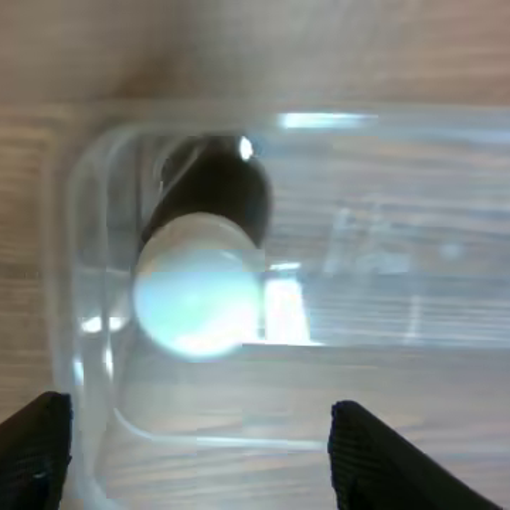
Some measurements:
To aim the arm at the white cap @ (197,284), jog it 0.001 m to the right and 0.023 m up.
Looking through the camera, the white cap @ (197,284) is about 0.099 m away.
